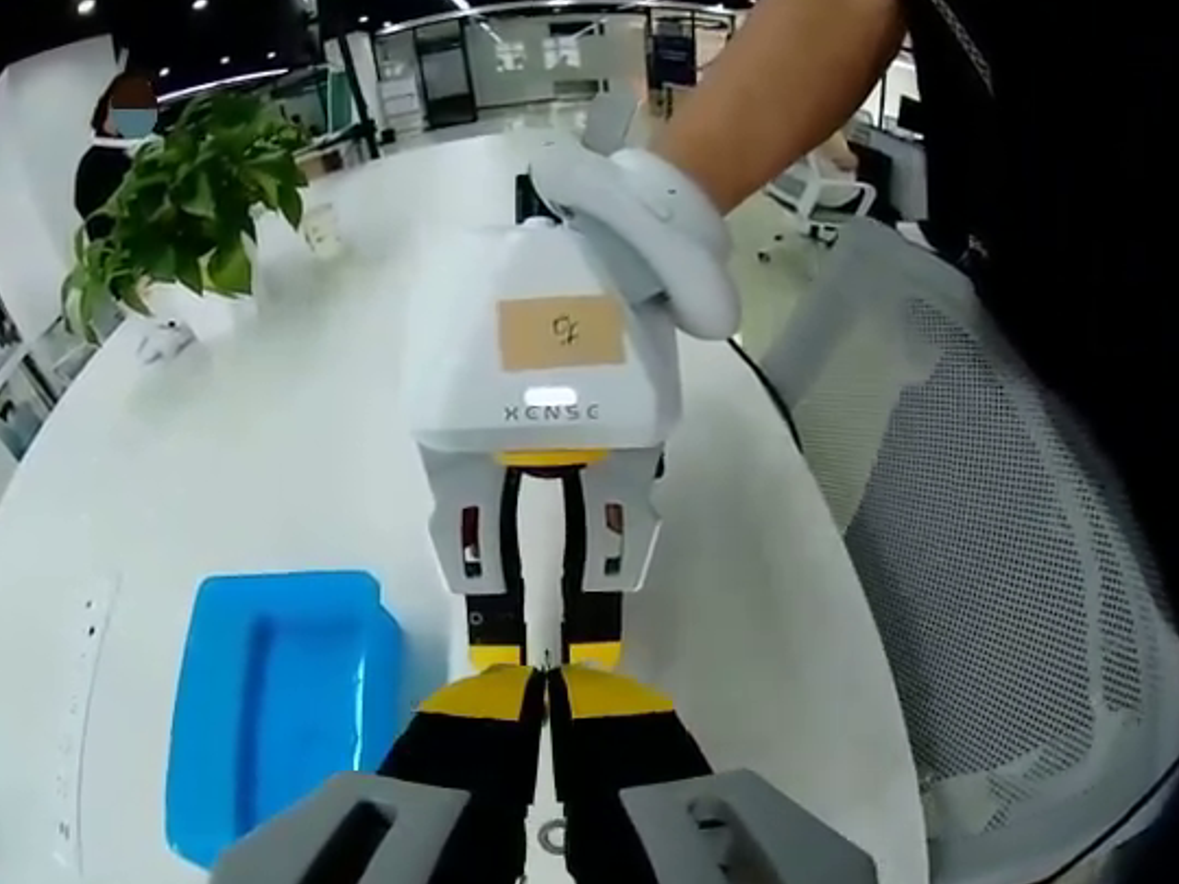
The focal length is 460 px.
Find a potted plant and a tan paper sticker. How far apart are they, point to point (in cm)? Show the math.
Potted plant: pixel (191, 199), depth ~ 31.9 cm
Tan paper sticker: pixel (555, 330), depth ~ 9.0 cm
Gap in the image plane ~ 44.3 cm
Depth gap = 31.9 - 9.0 = 22.9 cm
Total distance = sqrt(gap in the image plane**2 + depth gap**2) = sqrt(44.3**2 + 22.9**2) = 49.9 cm
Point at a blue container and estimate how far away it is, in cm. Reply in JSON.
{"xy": [287, 701], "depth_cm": 20.9}
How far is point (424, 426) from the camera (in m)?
0.094
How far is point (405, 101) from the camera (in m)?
4.549
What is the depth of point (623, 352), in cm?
9.0
